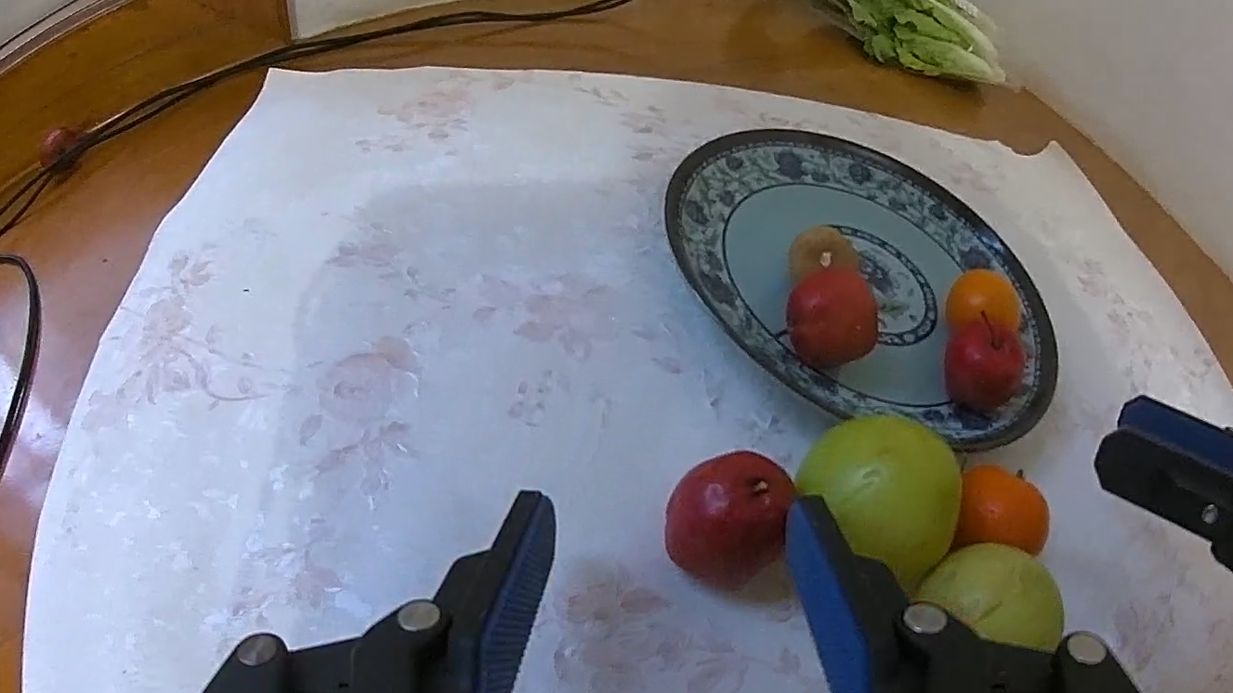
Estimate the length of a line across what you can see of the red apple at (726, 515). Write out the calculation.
Actual span ≈ 3.3 cm
Edges: (711, 583), (742, 450)
Span in the image = sqrt((742 - 711)^2 + (583 - 450)^2) = 137 px
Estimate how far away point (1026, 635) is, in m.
0.10
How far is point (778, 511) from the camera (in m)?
0.12
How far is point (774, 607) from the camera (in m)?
0.14
